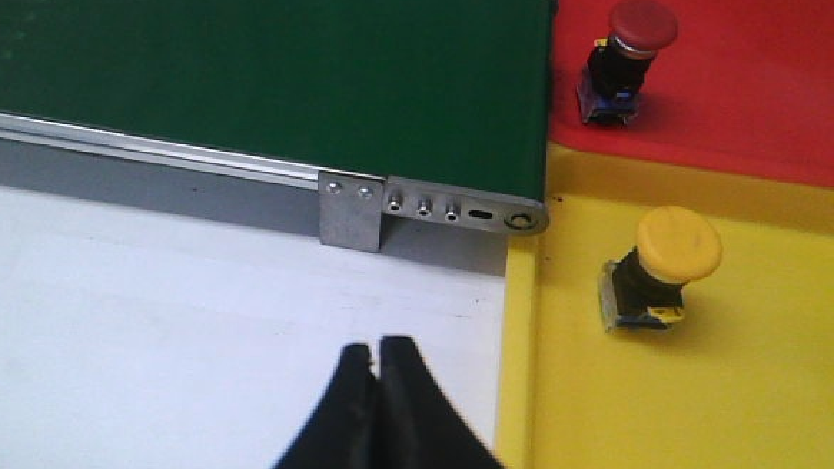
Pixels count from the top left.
Horizontal alignment with the metal bracket at pixel (349, 198) requires moving which way, left or right? left
The yellow tray at pixel (680, 442): offset from the fingertips, in the hand frame in centimetres? Just the number. Count right and down and forward as positive. 14.6, 15.9, 18.6
How far forward, along the gripper's axis, is the red tray at pixel (737, 95) from the tips of the jaws in centimetres? Just the number. 37.0
